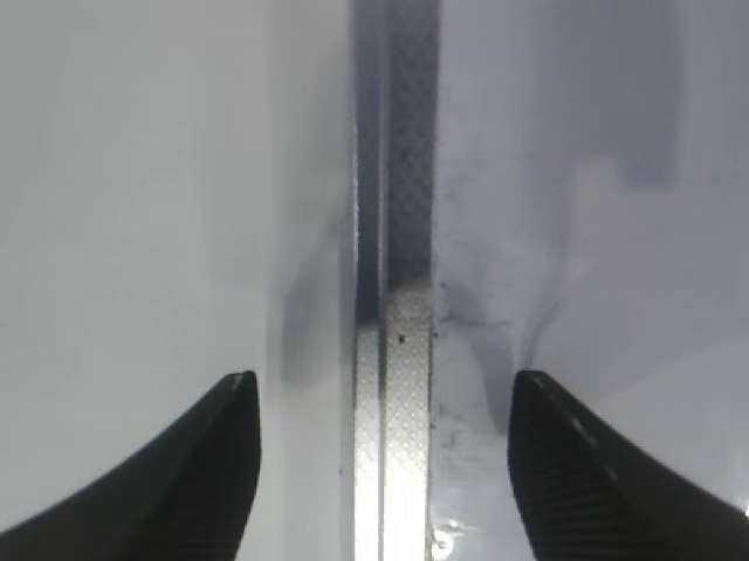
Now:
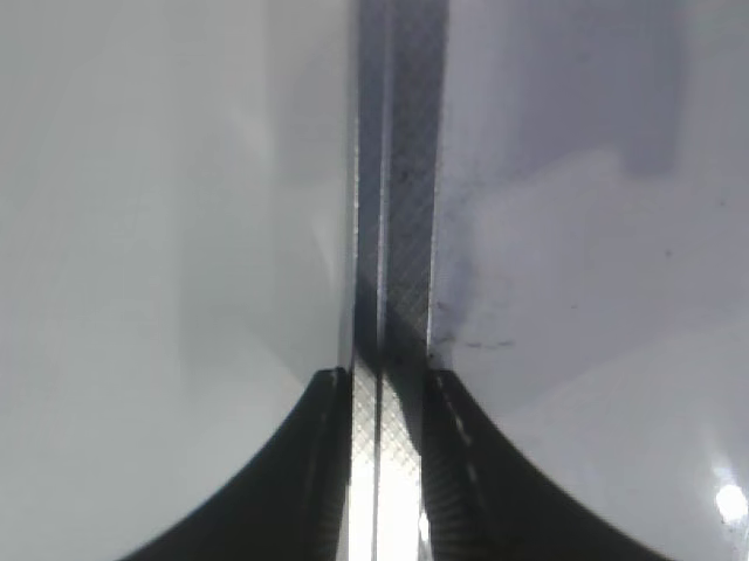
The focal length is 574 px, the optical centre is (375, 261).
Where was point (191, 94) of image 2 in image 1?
[218, 94]
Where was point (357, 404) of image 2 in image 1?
[360, 380]
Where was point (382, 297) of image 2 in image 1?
[383, 275]
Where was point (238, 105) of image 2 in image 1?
[259, 103]
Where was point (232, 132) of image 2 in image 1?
[253, 127]
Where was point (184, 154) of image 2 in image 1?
[211, 147]
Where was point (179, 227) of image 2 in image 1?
[205, 213]
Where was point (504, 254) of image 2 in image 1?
[499, 236]
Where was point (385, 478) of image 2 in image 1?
[392, 452]
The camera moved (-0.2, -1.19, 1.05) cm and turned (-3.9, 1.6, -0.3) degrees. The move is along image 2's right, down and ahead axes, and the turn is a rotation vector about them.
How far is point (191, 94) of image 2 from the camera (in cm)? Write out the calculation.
Match in image 1: (218, 94)
Lens distortion: small
Without the rotation = (218, 94) rotated by (3.9, -1.6, 0.3) degrees = (198, 48)
Parallax in y = 48 - 94 = -46 px
Pixels from centre = 48 - 261 = -213 px
Depth = (focal length · move down - pixels from centre · move ahead) / parallax = (574 · (-1.19) - (-213) · 1.05) / (-46) = (-683.06 - (-223.65)) / (-46) = -459.41 / (-46) = 10.0 cm
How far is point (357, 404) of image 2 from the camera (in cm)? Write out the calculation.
Match in image 1: (360, 380)
Lens distortion: small
Without the rotation = (360, 380) rotated by (3.9, -1.6, 0.3) degrees = (344, 340)
Parallax in y = 340 - 404 = -64 px
Pixels from centre = 340 - 261 = 79 px
Depth = (focal length · move down - pixels from centre · move ahead) / parallax = (574 · (-1.19) - 79 · 1.05) / (-64) = (-683.06 - 82.95) / (-64) = -766.01 / (-64) = 12.0 cm
